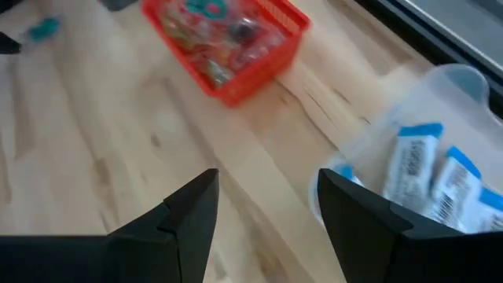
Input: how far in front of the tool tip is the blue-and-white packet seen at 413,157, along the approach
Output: approximately 8.7 cm
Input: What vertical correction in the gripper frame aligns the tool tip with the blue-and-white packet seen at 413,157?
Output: down: 2.8 cm
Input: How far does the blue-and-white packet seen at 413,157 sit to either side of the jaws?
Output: right: 11.8 cm
